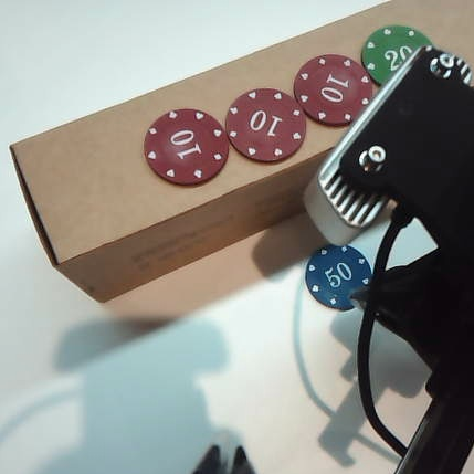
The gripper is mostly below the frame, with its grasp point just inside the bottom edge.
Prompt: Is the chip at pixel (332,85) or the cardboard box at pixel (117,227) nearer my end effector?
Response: The cardboard box.

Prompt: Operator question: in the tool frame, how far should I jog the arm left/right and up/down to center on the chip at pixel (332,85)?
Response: Right 36 mm; up 38 mm.

